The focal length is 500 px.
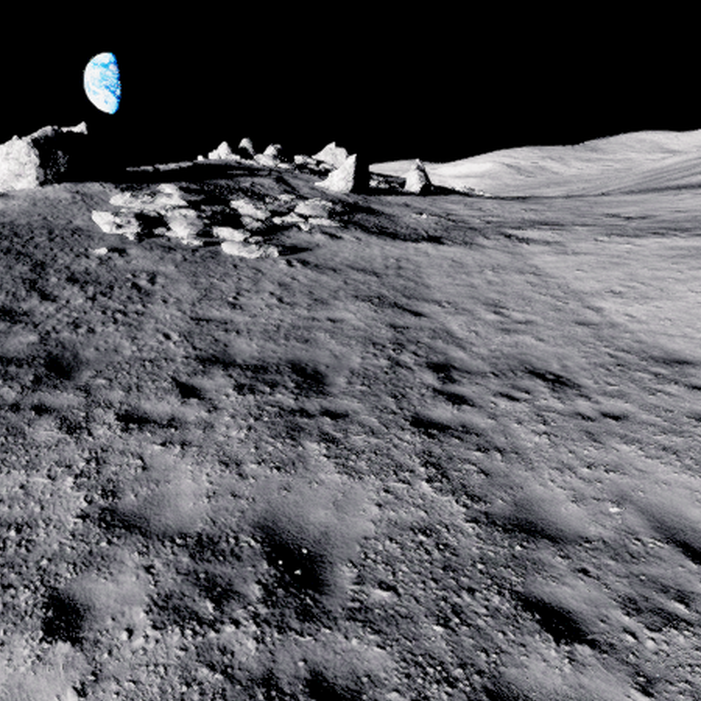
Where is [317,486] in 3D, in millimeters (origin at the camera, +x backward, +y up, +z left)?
(-5721, -1609, 391)

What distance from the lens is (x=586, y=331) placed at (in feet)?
34.6

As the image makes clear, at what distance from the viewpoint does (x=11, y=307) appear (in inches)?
429

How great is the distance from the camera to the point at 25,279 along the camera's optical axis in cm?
1253

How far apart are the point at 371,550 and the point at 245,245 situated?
1268 cm

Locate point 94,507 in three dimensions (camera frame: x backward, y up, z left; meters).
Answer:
(-5.32, -1.72, 2.79)

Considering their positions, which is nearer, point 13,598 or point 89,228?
point 13,598

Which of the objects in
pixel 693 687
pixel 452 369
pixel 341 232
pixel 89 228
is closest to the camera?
pixel 693 687

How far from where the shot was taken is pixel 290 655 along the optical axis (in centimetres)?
372

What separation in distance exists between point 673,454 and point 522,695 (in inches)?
171

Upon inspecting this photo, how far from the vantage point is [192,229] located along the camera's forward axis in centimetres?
1696

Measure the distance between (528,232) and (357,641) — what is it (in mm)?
19037

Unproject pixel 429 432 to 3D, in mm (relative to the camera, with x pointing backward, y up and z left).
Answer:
(-6911, -1163, -1109)

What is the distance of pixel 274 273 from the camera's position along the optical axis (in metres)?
14.2

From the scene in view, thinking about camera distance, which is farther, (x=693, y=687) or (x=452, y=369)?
(x=452, y=369)

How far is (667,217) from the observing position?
811 inches

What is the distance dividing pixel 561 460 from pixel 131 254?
1316 cm

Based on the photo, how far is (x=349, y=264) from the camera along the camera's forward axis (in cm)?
1557

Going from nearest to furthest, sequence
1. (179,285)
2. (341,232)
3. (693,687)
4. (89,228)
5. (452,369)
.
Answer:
(693,687), (452,369), (179,285), (89,228), (341,232)

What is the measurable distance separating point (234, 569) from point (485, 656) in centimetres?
235

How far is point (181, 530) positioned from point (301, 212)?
18.9m

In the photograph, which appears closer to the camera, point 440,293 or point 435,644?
point 435,644

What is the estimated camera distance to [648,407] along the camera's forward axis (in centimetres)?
753
